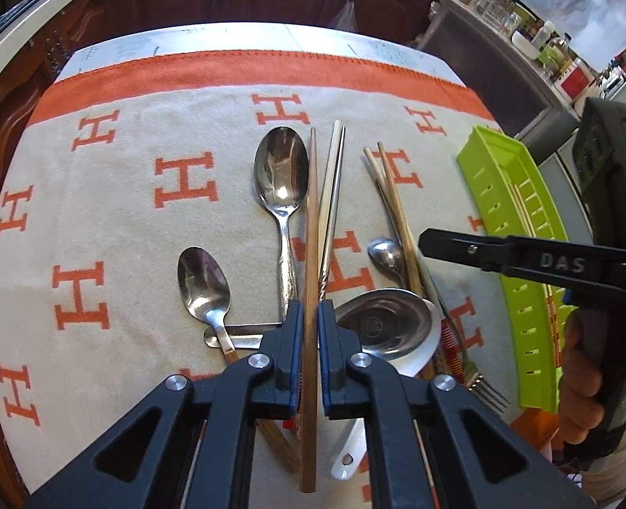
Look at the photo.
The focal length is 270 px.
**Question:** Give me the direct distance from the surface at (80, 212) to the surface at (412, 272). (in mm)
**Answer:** 245 millimetres.

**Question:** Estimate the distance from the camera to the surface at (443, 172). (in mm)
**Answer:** 245 millimetres.

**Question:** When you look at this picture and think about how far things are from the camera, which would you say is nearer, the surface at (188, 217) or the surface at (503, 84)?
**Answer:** The surface at (188, 217).

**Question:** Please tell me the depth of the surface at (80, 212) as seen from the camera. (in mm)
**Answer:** 140 millimetres.

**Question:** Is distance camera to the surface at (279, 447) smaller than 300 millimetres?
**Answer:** Yes.

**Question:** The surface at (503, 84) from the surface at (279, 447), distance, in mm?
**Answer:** 934 millimetres.

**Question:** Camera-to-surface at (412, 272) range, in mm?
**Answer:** 181 millimetres.

